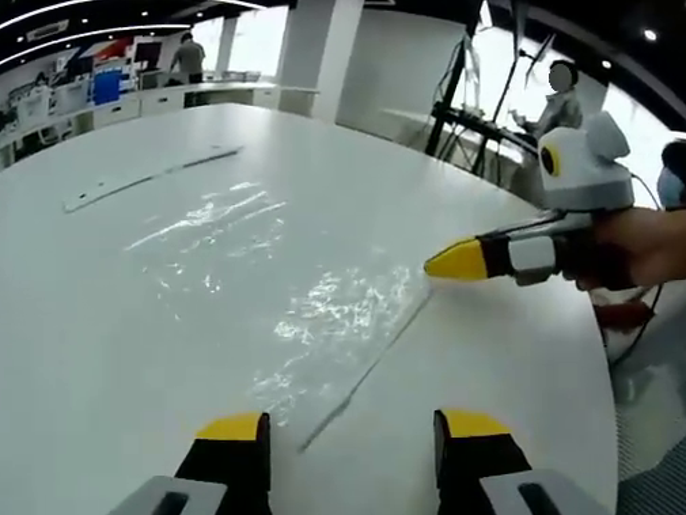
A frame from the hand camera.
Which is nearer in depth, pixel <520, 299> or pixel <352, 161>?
pixel <520, 299>
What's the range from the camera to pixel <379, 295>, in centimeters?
20.9
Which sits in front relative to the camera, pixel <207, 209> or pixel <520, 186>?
pixel <207, 209>
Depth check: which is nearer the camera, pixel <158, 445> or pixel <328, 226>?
pixel <158, 445>
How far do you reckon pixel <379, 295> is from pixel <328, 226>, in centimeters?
9.9
